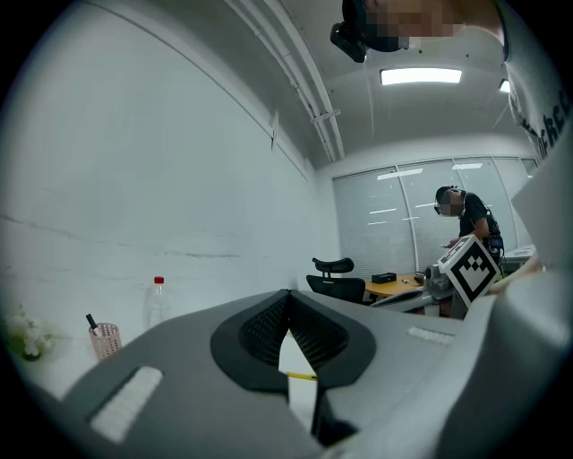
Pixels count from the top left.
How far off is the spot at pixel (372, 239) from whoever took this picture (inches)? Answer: 65.5 inches
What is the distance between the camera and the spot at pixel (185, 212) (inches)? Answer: 18.6 inches
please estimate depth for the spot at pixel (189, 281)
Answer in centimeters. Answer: 44.7 centimeters
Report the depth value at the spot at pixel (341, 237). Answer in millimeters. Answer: 1871 millimeters
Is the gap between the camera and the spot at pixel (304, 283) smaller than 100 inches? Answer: yes
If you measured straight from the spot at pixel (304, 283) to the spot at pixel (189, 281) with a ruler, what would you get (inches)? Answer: 43.8 inches
